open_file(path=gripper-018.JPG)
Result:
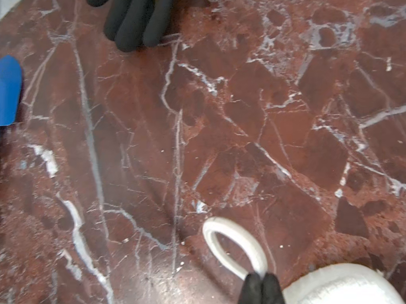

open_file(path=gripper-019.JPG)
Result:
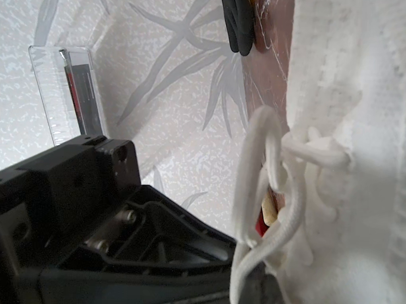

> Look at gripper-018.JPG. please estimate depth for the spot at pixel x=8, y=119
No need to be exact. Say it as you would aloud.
thirty-six centimetres
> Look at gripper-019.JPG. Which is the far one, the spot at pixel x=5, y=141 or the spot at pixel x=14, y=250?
the spot at pixel x=5, y=141
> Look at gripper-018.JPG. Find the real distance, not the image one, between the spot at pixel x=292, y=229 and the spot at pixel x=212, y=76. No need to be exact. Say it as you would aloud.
fifteen centimetres
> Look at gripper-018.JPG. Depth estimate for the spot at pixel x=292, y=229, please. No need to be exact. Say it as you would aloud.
twenty-two centimetres
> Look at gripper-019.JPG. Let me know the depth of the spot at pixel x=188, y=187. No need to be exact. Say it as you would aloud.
seventy-four centimetres
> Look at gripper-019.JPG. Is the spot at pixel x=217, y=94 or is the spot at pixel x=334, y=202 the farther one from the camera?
the spot at pixel x=217, y=94
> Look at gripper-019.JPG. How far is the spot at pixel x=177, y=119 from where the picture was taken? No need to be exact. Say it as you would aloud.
sixty-eight centimetres
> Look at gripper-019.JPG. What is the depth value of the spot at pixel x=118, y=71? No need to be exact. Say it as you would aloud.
sixty-five centimetres
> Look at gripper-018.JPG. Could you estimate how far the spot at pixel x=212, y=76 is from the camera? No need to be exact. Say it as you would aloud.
twenty-seven centimetres
